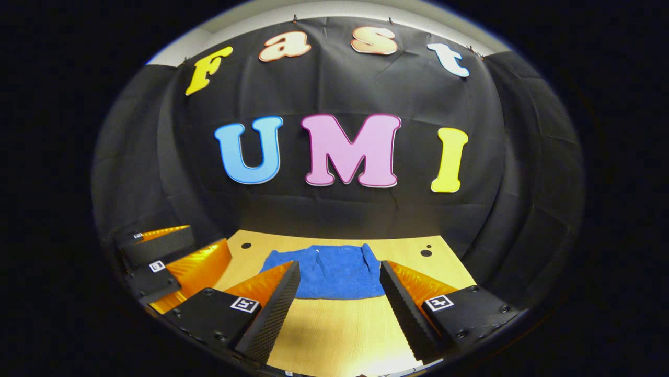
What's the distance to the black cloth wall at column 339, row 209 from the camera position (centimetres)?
73.0 centimetres.
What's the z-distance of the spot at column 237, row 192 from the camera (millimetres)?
729 millimetres.
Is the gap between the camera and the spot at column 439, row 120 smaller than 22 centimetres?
No.
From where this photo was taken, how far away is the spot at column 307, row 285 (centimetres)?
52.3 centimetres.
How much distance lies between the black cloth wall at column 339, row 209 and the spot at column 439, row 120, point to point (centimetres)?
61.8 centimetres.
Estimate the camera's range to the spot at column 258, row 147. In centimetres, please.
60.9 centimetres.
